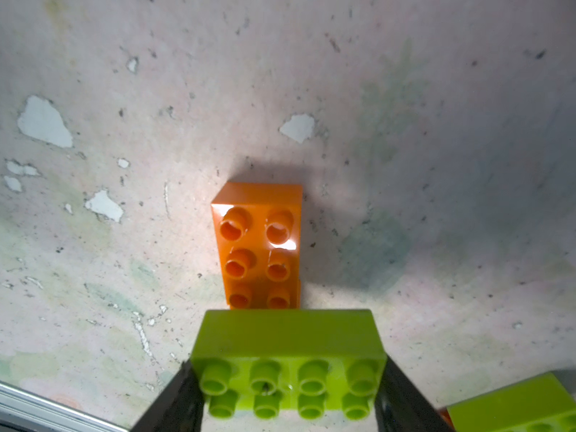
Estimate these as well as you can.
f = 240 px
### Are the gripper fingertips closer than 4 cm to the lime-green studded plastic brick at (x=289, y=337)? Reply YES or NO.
YES.

